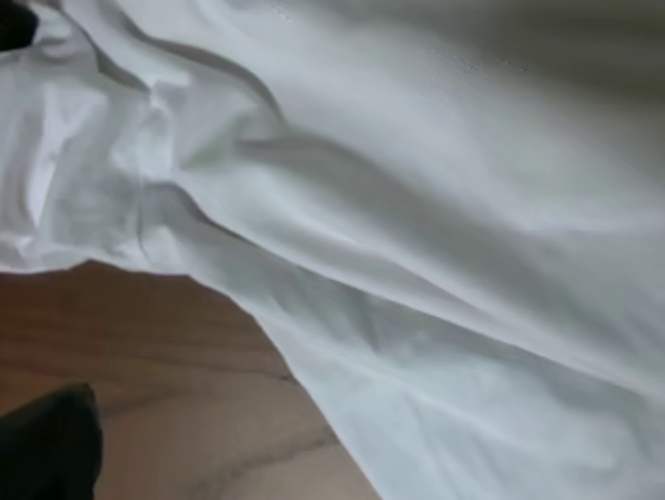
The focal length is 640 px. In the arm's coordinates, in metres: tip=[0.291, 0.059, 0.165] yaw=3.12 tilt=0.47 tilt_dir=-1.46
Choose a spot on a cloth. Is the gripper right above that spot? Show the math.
Cloth: pixel (597, 170)
Going straight down, the gripper lands at: (443, 303)
Error right in the image ≈ 0.064 m
Error up in the image ≈ 0.056 m
Image right, in the arm's axes = (cos(yaw), sin(yaw)) = (cos(3.12), sin(3.12)) = (-1.000, 0.022)
Image up, in the arm's axes = (-sin(yaw), cos(yaw)) = (-0.022, -1.000)
Move = error right × image right + error up × image up = 0.064 × (-1.000, 0.022) + 0.056 × (-0.022, -1.000) = (-0.065, -0.055) m
Goal = tip + move = (0.291, 0.059) + (-0.065, -0.055) = (0.226, 0.004) m
Distance to move = √((-0.065)² + (-0.055)²) = 0.085 m
Lined up (within 0.02 m)? 0.085 ≥ 0.02, so no
